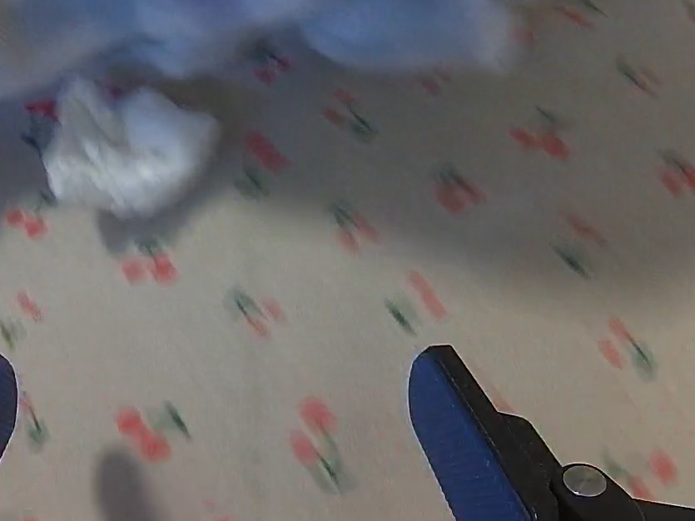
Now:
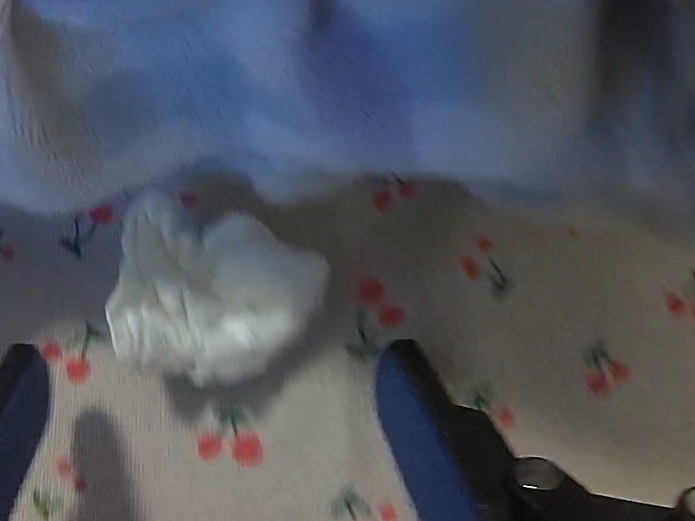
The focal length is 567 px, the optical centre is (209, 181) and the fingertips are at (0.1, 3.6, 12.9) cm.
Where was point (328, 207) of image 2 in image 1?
[220, 82]
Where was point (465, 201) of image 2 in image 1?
[332, 70]
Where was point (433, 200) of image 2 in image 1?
[305, 72]
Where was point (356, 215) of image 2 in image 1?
[243, 86]
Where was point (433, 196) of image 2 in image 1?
[303, 66]
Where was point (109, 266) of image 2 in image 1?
[51, 138]
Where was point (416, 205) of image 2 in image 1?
[291, 75]
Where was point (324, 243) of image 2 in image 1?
[215, 107]
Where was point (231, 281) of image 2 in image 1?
[140, 138]
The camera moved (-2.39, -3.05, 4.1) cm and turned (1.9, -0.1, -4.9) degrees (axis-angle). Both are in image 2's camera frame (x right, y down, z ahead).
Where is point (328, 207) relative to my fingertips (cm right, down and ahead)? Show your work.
Same point in image 1: (220, 82)
Lens distortion: small
With the camera's turn undone = (220, 82) rotated by (-1.9, 0.1, 4.9) degrees = (229, 103)
Shift in y = 103 - 207 = -104 px
Pixels from centre = 103 - 181 = -78 px
Depth = (focal length * move down - pixels from centre * move ahead) / shift = (567 * (-3.05) - (-78) * 4.1) / (-104) = (-1729.35 - (-319.8)) / (-104) = -1409.55 / (-104) = 13.6 cm
Right of the camera = (x - centre x) * depth / focal length = (328 - 209) * 13.6 / 567 = 2.9 cm
Down from the camera = (y - centre y) * depth / focal length = (207 - 181) * 13.6 / 567 = 0.6 cm
Offset = (right, down, depth) - fingertips = (2.9, 0.6, 13.6) - (0.1, 3.6, 12.9) = (2.8, -3.0, 0.7) cm
Would the fingertips close on that exact spot? no
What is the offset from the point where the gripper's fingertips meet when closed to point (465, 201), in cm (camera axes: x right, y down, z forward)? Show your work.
Same point in image 1: (332, 70)
Lens distortion: too large to triangulate
Depth by eye ≈ 13.5 cm
Right of the camera ≈ 6.6 cm
Down from the camera ≈ 0.5 cm
Offset = (right, down, depth) - fingertips = (6.6, 0.5, 13.5) - (0.1, 3.6, 12.9) = (6.5, -3.1, 0.6) cm
Would the fingertips close on that exact spot? no
